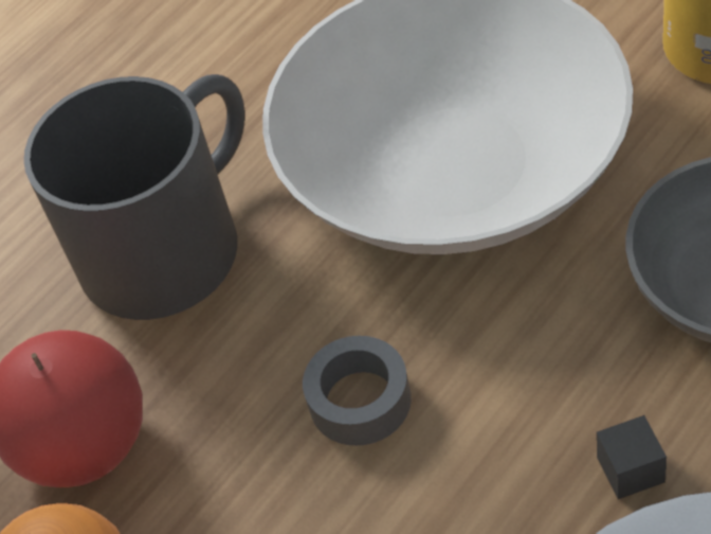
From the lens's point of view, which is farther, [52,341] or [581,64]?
[581,64]

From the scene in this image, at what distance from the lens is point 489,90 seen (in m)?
0.772

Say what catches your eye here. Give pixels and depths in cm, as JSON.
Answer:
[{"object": "mug", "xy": [124, 159], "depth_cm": 74.3}, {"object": "bowl", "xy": [447, 119], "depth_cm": 76.7}, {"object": "block", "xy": [631, 457], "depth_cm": 60.7}]

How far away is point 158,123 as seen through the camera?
722mm

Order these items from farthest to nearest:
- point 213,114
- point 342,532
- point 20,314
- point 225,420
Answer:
point 213,114
point 20,314
point 225,420
point 342,532

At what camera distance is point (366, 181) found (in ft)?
2.449

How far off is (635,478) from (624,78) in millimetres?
204

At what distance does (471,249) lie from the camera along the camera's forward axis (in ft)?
2.199

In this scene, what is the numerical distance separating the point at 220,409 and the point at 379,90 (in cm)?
20.5

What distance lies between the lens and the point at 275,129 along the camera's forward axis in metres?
0.725

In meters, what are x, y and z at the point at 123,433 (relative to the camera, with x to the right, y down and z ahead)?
(-0.103, 0.074, 0.634)

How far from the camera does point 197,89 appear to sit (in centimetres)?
70.6

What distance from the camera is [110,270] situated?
0.688 metres

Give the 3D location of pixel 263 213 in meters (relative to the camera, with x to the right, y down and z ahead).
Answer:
(-0.048, -0.028, 0.750)

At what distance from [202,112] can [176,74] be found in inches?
1.48

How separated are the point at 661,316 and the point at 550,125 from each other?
129mm

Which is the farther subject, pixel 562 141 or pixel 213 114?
pixel 213 114

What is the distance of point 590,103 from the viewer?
73.1 centimetres
